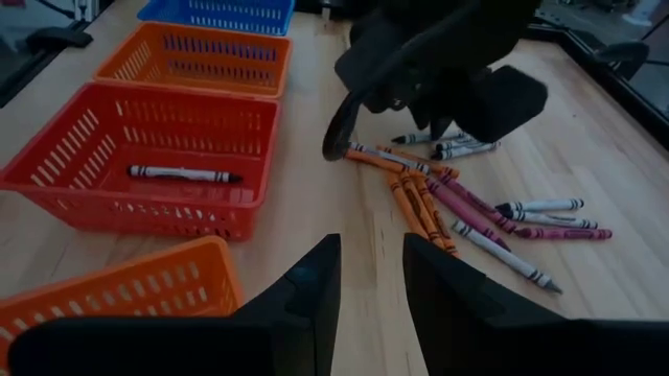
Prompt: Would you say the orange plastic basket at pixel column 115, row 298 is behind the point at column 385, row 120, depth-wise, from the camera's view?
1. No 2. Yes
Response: 1

